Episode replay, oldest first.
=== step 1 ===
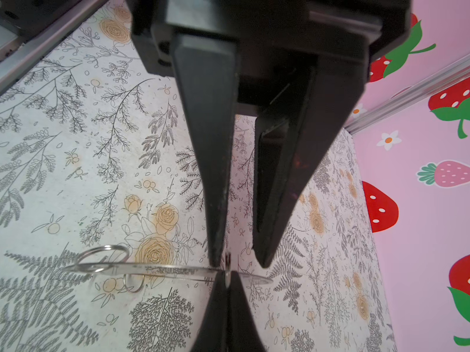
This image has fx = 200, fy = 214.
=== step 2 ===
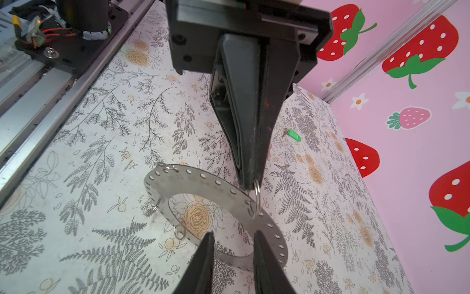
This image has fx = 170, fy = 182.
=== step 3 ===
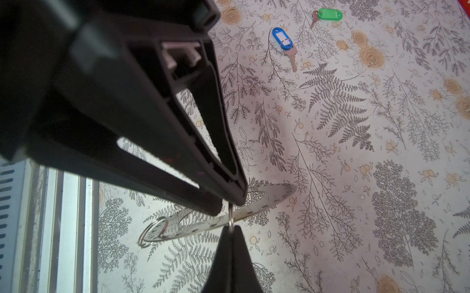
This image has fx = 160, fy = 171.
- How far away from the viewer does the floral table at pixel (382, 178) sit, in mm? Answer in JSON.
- {"estimate_mm": 243}
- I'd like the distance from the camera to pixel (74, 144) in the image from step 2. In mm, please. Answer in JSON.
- {"estimate_mm": 202}
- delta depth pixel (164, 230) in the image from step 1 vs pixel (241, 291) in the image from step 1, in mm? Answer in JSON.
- {"estimate_mm": 140}
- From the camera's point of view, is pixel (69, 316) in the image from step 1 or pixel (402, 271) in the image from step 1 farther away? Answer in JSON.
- {"estimate": "pixel (402, 271) in the image from step 1"}
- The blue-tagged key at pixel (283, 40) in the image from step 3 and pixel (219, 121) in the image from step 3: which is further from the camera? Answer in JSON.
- {"estimate": "blue-tagged key at pixel (283, 40) in the image from step 3"}
